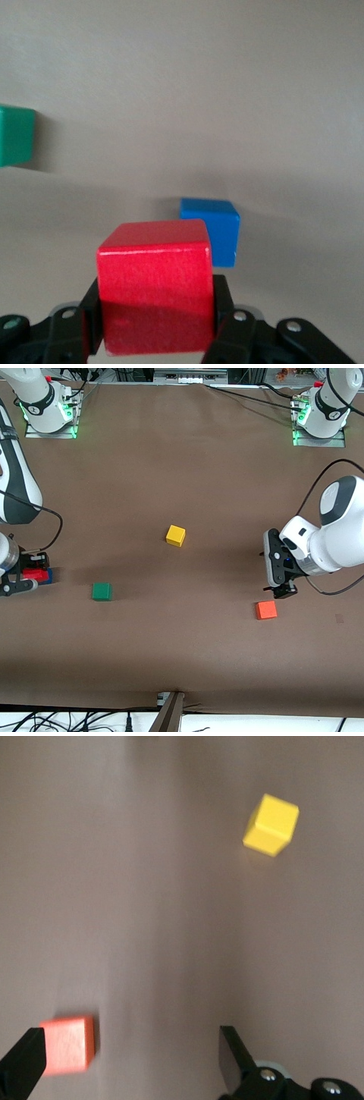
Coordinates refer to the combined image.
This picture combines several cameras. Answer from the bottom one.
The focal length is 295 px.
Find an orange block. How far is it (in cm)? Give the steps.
Position in the image: (67, 1043)
Opposite edges: (66, 1017), (70, 1073)
Size in pixels = √((70 - 66)² + (1073 - 1017)²) = 56 px
True size ≈ 5.6 cm
Distance from the camera = focal length · true size / size in pixels = 295 · 5.6 / 56 = 29.5 cm
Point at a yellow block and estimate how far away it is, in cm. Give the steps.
Position in the image: (271, 826)
Opposite edges: (262, 852), (281, 799)
Size in pixels = √((281 - 262)² + (852 - 799)²) = 56 px
True size ≈ 7.1 cm
Distance from the camera = focal length · true size / size in pixels = 295 · 7.1 / 56 = 37.4 cm
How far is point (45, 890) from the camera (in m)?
0.388
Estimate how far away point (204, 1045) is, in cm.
35.2
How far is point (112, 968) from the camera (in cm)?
36.9
